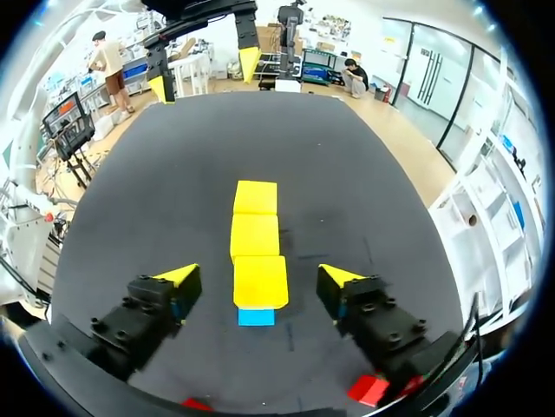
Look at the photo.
whats closer to the camera the point at (245, 333) or the point at (276, 268)
a) the point at (276, 268)
b) the point at (245, 333)
a
How far is the point at (188, 95) from where the picture was taken?
a) 128.0 centimetres
b) 72.6 centimetres
c) 225.8 centimetres
c
Compare the depth of the point at (391, 83) and the point at (329, 294). Which is farther?
a) the point at (329, 294)
b) the point at (391, 83)
b
Range to the point at (109, 229)?
a) 98.5 centimetres
b) 58.0 centimetres
c) 20.1 centimetres
d) 34.1 centimetres
c
Guess how far the point at (184, 102) is from the lens.
a) 9.0 centimetres
b) 15.6 centimetres
c) 26.9 centimetres
d) 46.5 centimetres
d
How far from the point at (245, 333) is the point at (329, 294)?
a) 5.7 centimetres
b) 11.3 centimetres
c) 22.5 centimetres
b
Please determine how far apart the point at (391, 83) and the point at (184, 102) are.
a) 734.0 centimetres
b) 1096.1 centimetres
c) 1636.9 centimetres
d) 491.6 centimetres
d
